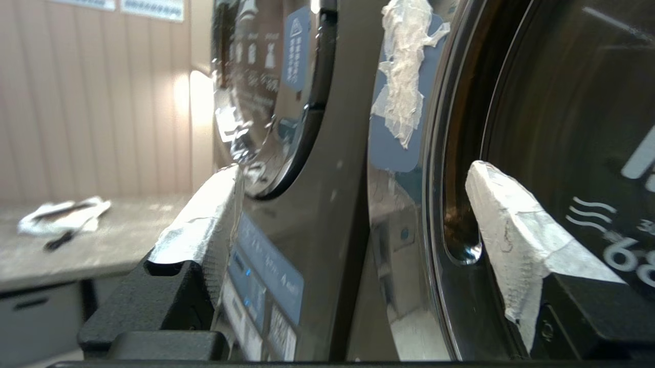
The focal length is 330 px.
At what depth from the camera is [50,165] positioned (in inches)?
49.79

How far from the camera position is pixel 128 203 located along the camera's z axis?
140.2 centimetres

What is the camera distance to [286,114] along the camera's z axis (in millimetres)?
493

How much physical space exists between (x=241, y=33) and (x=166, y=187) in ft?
3.579

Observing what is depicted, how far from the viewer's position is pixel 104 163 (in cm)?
135.5

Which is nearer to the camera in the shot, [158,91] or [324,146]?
[324,146]

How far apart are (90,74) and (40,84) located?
6.13 inches

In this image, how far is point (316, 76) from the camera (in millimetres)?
421

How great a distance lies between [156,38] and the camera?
4.233ft

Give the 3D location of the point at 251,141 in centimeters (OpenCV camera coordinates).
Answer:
(-14.7, -8.3, 64.5)

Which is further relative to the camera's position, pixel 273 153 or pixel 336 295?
pixel 273 153

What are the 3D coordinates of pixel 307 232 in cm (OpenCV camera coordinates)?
(-2.9, 6.8, 47.9)

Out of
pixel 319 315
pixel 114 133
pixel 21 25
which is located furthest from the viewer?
pixel 114 133

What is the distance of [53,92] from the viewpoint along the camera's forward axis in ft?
3.913

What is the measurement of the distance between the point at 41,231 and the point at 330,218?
1185 millimetres

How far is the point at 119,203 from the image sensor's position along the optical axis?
139.2 cm

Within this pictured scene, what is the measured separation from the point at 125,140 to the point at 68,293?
2.017ft

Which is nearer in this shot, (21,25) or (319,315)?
(319,315)

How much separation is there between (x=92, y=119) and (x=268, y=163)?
1.116m

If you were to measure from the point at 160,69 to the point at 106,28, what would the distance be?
0.216 metres

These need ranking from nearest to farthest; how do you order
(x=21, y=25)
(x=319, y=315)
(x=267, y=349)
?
(x=319, y=315), (x=267, y=349), (x=21, y=25)

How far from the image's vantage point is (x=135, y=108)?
1344 mm

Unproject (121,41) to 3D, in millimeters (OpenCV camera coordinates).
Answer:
(-771, -537, 1239)
